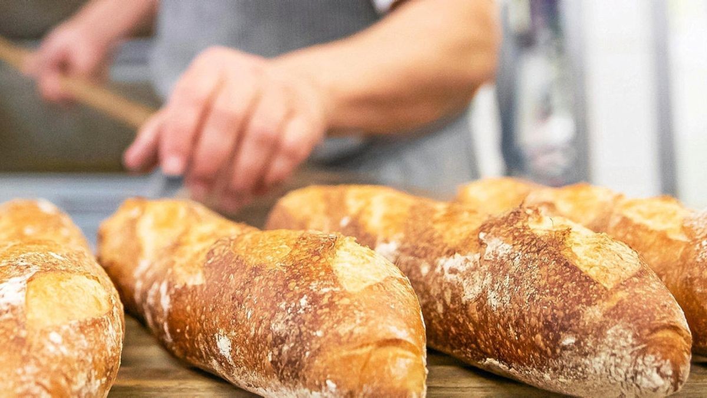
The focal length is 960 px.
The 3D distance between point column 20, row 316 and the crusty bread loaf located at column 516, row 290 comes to 24.4cm.
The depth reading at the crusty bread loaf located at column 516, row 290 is 48.4cm.
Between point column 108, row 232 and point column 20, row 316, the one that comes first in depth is point column 20, row 316.
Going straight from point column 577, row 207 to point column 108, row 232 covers 29.7cm.
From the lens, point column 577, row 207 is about 59.0cm away.
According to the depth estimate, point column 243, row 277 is 49.6cm from the camera.
